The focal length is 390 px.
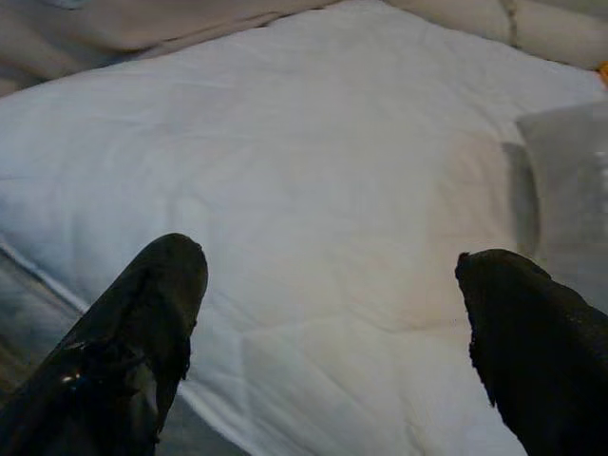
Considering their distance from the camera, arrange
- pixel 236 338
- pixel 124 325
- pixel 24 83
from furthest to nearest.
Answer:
pixel 24 83 > pixel 236 338 > pixel 124 325

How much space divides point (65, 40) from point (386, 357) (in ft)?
1.64

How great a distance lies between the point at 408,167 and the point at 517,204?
15.0 centimetres

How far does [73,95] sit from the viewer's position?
17.45 inches

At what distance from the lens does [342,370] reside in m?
0.29

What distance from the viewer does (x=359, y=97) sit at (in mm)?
609

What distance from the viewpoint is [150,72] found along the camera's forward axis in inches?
20.38

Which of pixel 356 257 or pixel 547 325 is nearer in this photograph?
pixel 547 325

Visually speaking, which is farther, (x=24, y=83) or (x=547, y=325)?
(x=24, y=83)

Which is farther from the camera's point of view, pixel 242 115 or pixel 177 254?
pixel 242 115

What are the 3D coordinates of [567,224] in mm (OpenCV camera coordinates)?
(249, 1, 365)

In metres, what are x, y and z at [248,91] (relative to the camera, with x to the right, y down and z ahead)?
(-0.079, -0.185, 0.539)

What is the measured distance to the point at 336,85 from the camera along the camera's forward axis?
62.1 centimetres

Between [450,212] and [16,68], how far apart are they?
20.41 inches

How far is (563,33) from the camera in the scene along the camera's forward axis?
956 mm

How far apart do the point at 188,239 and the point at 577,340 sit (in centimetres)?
8.6

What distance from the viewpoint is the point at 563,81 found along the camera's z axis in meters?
0.92

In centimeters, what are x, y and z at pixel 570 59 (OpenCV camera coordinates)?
(65.8, -40.8, 95.6)

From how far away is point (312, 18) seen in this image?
82.0 centimetres

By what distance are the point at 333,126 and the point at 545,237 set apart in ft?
0.94

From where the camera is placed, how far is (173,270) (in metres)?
0.09

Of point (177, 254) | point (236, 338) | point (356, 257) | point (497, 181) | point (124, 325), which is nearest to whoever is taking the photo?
point (124, 325)

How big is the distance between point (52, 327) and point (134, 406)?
0.34 meters
